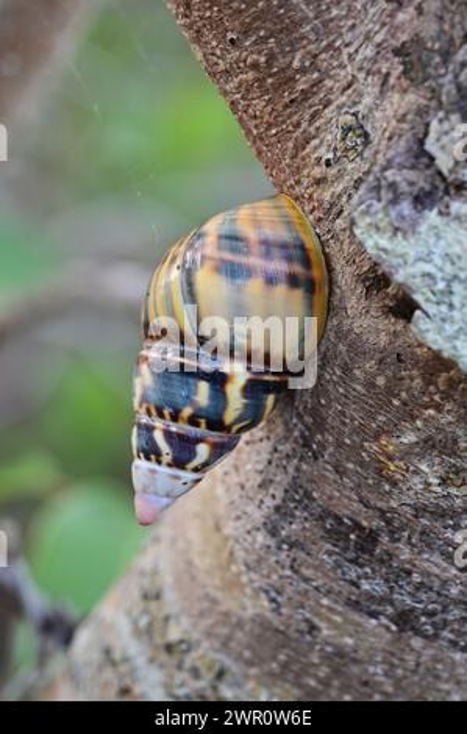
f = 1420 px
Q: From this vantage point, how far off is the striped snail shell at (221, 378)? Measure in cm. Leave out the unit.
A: 19.4
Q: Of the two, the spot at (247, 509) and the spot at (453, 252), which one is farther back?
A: spot at (247, 509)
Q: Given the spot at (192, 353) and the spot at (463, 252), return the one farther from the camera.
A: spot at (192, 353)
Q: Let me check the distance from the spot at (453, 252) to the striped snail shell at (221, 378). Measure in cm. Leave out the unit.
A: 4.5
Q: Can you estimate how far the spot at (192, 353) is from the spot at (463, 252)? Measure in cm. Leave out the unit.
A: 4.8
